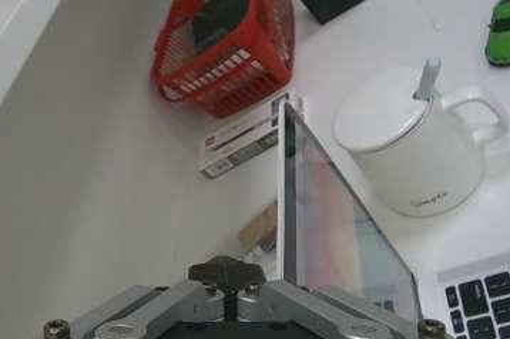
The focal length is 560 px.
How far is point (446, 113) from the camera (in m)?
0.415
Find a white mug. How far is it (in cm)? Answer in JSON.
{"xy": [419, 154], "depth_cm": 41.2}
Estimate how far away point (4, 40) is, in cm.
27.6
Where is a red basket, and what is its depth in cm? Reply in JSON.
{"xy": [245, 66], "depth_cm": 69.3}
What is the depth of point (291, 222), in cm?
25.7
